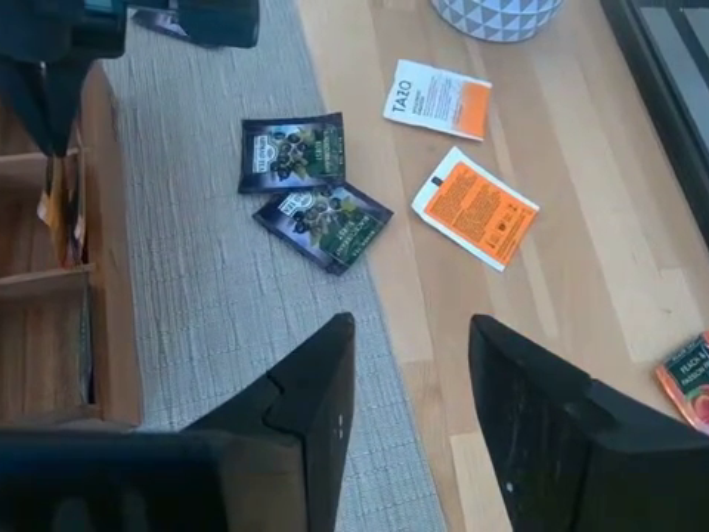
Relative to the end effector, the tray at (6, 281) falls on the left.
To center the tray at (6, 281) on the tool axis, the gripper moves 19.7 centimeters left and 3.8 centimeters down.
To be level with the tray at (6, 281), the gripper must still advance 13.2 centimeters.
